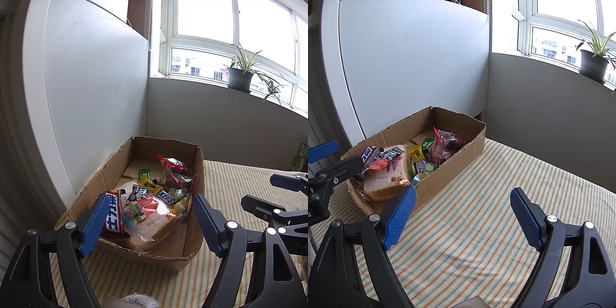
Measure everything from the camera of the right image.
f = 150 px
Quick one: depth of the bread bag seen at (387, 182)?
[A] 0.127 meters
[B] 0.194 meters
B
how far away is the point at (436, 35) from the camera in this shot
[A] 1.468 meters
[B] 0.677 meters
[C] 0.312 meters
C
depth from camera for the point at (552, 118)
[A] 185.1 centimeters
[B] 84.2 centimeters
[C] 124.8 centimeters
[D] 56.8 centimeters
D
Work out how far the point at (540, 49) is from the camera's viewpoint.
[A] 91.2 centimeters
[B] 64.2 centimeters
A
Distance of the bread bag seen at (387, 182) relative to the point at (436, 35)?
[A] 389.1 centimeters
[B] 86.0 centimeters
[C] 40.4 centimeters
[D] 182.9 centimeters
C
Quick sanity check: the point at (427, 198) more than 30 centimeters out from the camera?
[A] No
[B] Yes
A
